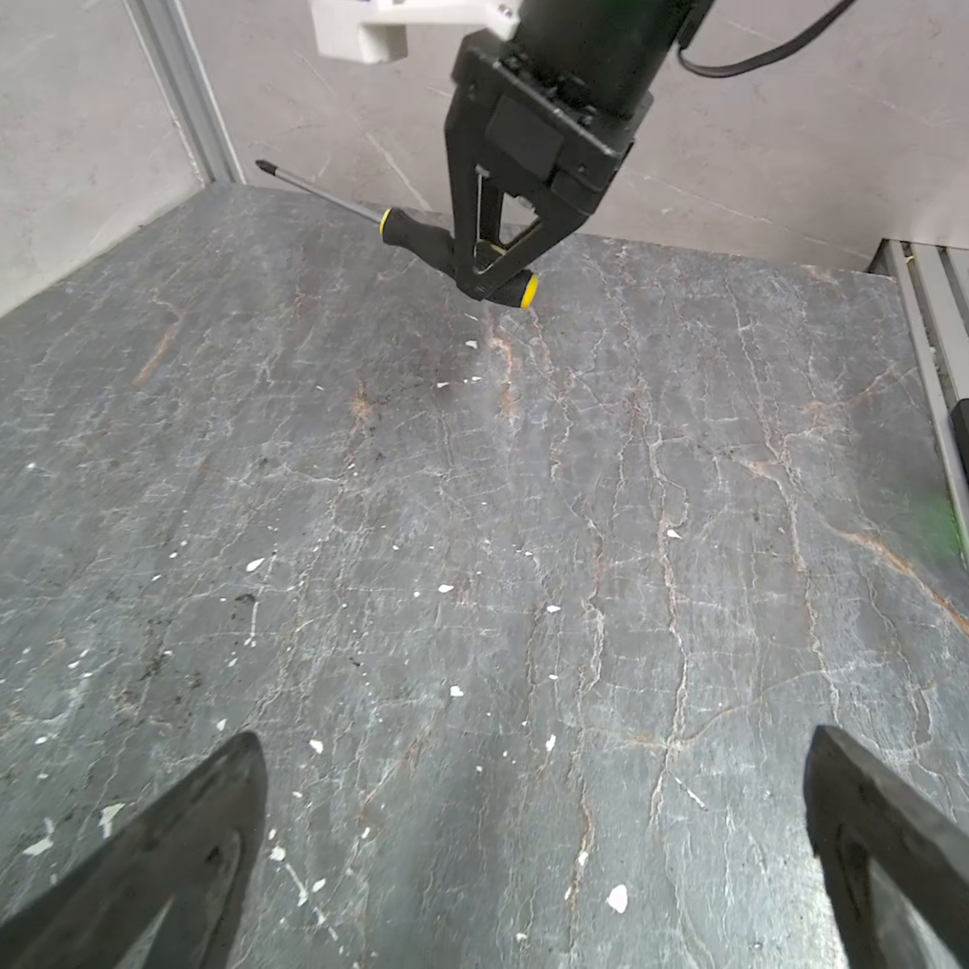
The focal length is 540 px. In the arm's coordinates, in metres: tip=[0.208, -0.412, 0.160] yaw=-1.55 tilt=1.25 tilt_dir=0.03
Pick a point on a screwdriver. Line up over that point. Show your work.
Screwdriver: pixel (427, 240)
Where the gripper would land: (553, 913)
Gap right in the image ≈ -0.050 m
Gap up in the image ≈ 0.226 m
Image right, in the arm's axes = (cos(yaw), sin(yaw)) = (cos(-1.55), sin(-1.55)) = (0.021, -1.000)
Image up, in the arm's axes = (-sin(yaw), cos(yaw)) = (1.000, 0.021)
Move = gap right × image right + gap up × image up = -0.050 × (0.021, -1.000) + 0.226 × (1.000, 0.021) = (0.225, 0.055) m
New position = tip + move = (0.208, -0.412) + (0.225, 0.055) = (0.433, -0.357) m
Length of the move = √(0.225² + 0.055²) = 0.232 m
Lined up before moving (within 0.02 m)? 0.232 ≥ 0.02, so no
